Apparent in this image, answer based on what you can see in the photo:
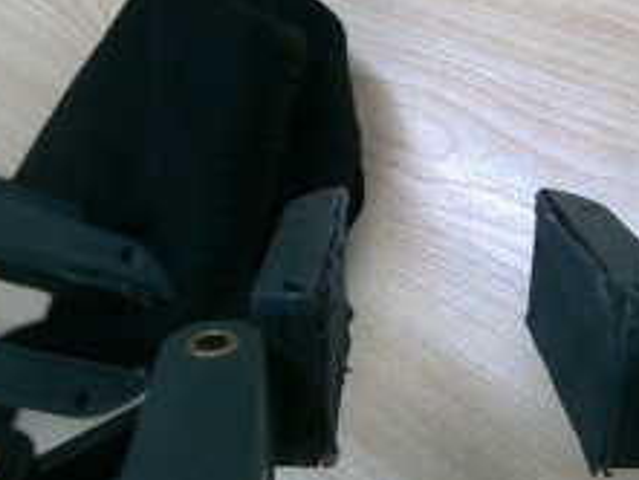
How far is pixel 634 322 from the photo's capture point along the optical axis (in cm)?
6.8

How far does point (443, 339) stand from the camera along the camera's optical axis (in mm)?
140

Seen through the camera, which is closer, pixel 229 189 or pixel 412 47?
pixel 229 189

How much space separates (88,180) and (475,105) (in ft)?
0.307

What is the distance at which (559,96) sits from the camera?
0.144m

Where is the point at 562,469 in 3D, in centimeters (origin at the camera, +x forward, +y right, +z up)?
(12.3, 4.8, -4.6)

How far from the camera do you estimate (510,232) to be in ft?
0.460

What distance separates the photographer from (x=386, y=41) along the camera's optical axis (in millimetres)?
168

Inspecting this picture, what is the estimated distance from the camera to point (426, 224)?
0.149 meters

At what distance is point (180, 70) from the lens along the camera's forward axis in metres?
0.107

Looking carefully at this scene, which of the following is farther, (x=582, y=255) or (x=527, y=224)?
(x=527, y=224)

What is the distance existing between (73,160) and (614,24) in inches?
5.23

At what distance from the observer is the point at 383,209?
15.5 cm

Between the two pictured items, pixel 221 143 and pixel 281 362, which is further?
pixel 221 143

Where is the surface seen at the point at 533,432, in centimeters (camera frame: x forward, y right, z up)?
(12.7, 4.4, -3.9)

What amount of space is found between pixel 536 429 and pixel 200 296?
0.237 ft

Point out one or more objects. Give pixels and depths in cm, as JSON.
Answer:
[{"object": "cloth", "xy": [209, 82], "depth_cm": 10.5}]

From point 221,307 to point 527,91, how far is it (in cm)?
8.9
